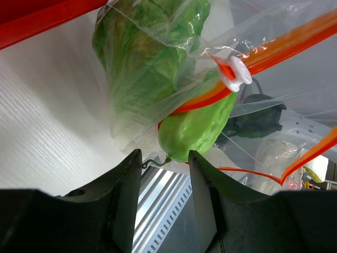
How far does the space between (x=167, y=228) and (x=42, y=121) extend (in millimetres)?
320

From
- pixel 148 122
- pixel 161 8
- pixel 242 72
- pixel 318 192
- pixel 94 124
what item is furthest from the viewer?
pixel 94 124

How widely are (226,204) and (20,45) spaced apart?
25.6cm

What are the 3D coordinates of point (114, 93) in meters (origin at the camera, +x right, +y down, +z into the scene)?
(-0.050, -0.032, 0.189)

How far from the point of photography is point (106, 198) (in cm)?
6.6

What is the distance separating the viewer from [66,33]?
0.25 m

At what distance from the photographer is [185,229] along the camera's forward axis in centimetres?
46.8

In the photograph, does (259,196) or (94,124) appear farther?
(94,124)

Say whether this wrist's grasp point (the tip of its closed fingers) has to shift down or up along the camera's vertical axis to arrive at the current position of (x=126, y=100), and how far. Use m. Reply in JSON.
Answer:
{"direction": "up", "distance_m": 0.044}

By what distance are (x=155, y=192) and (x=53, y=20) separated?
1.026 ft

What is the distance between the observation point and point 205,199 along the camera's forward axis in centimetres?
8.8

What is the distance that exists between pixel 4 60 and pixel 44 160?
113 millimetres

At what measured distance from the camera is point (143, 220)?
37.1 cm

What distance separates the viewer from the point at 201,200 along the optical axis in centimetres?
10.1

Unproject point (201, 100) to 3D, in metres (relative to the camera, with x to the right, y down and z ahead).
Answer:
(0.023, -0.020, 0.149)

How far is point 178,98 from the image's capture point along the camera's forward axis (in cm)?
15.8

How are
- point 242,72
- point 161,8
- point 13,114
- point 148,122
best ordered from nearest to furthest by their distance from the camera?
1. point 242,72
2. point 161,8
3. point 148,122
4. point 13,114

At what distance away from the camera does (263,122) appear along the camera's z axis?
41.4 cm

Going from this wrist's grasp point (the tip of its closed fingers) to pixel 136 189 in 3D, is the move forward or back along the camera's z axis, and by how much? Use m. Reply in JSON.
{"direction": "back", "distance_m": 0.026}

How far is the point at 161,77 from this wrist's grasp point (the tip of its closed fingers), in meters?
0.06

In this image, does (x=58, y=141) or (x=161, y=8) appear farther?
(x=58, y=141)

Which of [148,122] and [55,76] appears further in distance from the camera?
[55,76]

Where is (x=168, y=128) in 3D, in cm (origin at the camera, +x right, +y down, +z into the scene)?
(-0.1, 0.0, 16.5)

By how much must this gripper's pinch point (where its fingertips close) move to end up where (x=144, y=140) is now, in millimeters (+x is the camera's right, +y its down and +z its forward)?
(-22, -8, 48)

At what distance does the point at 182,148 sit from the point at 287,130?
33.6 centimetres

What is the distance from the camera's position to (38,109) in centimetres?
23.2

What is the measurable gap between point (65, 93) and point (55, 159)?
0.269 feet
